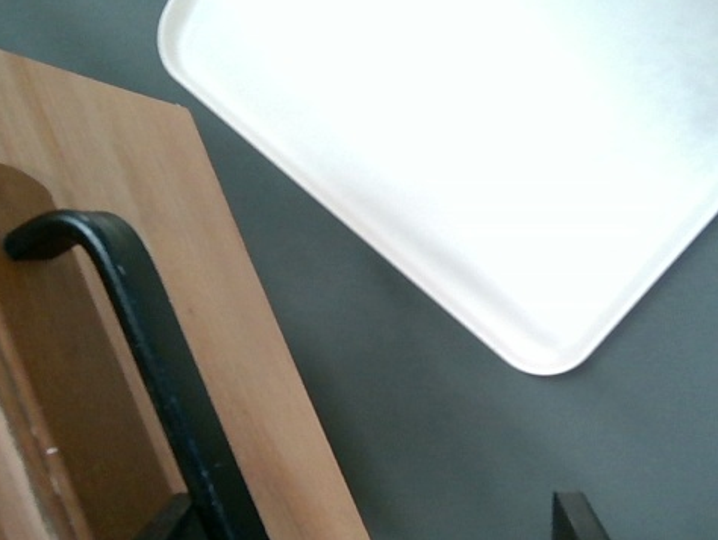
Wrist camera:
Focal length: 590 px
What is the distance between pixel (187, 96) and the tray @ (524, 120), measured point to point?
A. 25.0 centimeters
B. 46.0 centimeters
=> A
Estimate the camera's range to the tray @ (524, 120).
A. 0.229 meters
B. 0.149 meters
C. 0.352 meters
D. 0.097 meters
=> C
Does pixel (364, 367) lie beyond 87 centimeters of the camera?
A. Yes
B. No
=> B
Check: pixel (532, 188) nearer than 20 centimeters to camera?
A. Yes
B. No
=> B
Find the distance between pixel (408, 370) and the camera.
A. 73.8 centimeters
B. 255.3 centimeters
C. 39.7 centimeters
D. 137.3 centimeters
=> C
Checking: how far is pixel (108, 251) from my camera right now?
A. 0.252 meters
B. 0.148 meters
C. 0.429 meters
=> B
